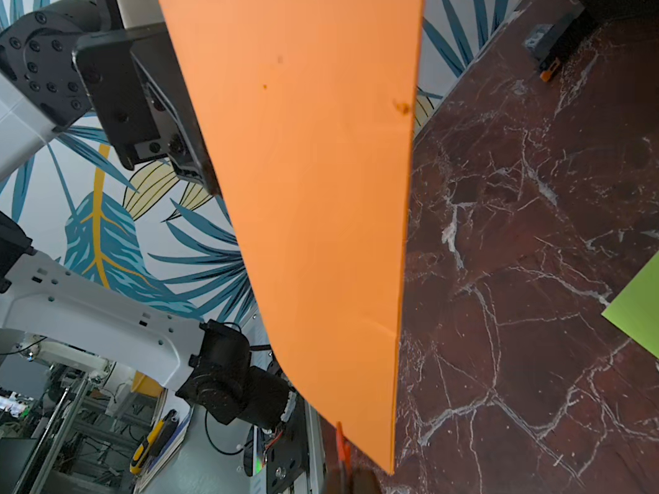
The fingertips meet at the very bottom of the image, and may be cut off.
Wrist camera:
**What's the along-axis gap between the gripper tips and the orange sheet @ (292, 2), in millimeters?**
21 mm

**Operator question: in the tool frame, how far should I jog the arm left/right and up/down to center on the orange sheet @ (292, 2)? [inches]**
0.4 in to the left and 3.6 in up

